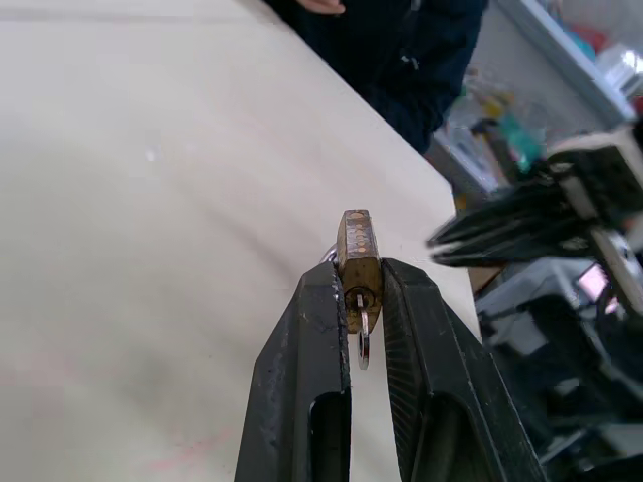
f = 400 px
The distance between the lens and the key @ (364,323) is 9.5 cm.
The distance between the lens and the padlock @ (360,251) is 9.9 cm.
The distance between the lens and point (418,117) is 79.5 cm.
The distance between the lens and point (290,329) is 7.1 cm.
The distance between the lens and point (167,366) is 13.8 cm.
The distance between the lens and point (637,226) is 19.1 cm.
